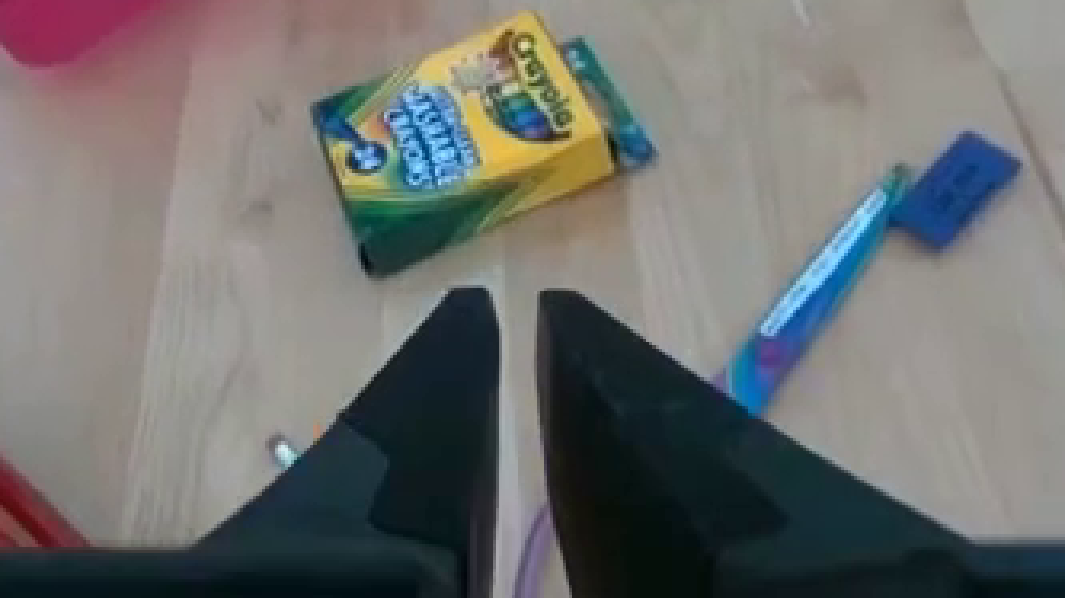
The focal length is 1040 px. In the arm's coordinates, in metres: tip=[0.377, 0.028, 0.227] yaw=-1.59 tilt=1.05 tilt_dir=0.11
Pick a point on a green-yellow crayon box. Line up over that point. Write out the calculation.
Green-yellow crayon box: pixel (490, 129)
Spot straight below the gripper: below the image
Error right in the image ≈ -0.029 m
Error up in the image ≈ 0.192 m
Image right, in the arm's axes = (cos(yaw), sin(yaw)) = (cos(-1.59), sin(-1.59)) = (-0.019, -1.000)
Image up, in the arm's axes = (-sin(yaw), cos(yaw)) = (1.000, -0.019)
Move = error right × image right + error up × image up = -0.029 × (-0.019, -1.000) + 0.192 × (1.000, -0.019) = (0.193, 0.025) m
Goal = tip + move = (0.377, 0.028) + (0.193, 0.025) = (0.570, 0.053) m
Distance to move = √(0.193² + 0.025²) = 0.195 m
Already lined up (within 0.02 m)? 0.195 ≥ 0.02, so no
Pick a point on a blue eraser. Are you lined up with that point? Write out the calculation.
Blue eraser: pixel (973, 167)
Spot straight below the gripper: below the image
Error right in the image ≈ 0.131 m
Error up in the image ≈ 0.162 m
Image right, in the arm's axes = (cos(yaw), sin(yaw)) = (cos(-1.59), sin(-1.59)) = (-0.019, -1.000)
Image up, in the arm's axes = (-sin(yaw), cos(yaw)) = (1.000, -0.019)
Move = error right × image right + error up × image up = 0.131 × (-0.019, -1.000) + 0.162 × (1.000, -0.019) = (0.160, -0.134) m
Goal = tip + move = (0.377, 0.028) + (0.160, -0.134) = (0.537, -0.106) m
Distance to move = √(0.160² + (-0.134)²) = 0.209 m
Lined up (within 0.02 m)? 0.209 ≥ 0.02, so no
